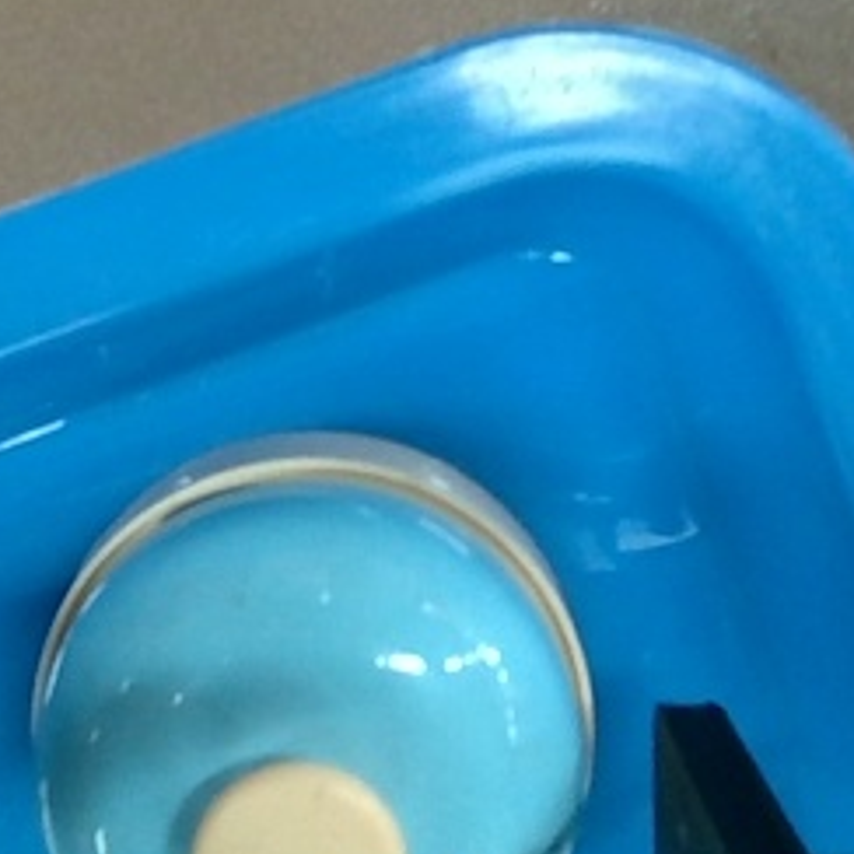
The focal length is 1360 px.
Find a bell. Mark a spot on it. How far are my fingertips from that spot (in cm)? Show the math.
Where the fingertips would meet: pixel (255, 733), depth ≈ 16.4 cm
Bell: pixel (306, 743), depth ≈ 12.9 cm
Ahead = object depth - fingertip depth = 12.9 - 16.4 = -3.5 cm
Right of the fingertips ≈ 0.7 cm
Down from the fingertips ≈ -1.2 cm
Distance = √(ahead² + right² + down²) = √((-3.5)² + 0.7² + (-1.2)²) = 3.8 cm
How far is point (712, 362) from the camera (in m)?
0.154
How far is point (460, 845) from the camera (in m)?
0.131
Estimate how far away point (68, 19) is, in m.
0.164
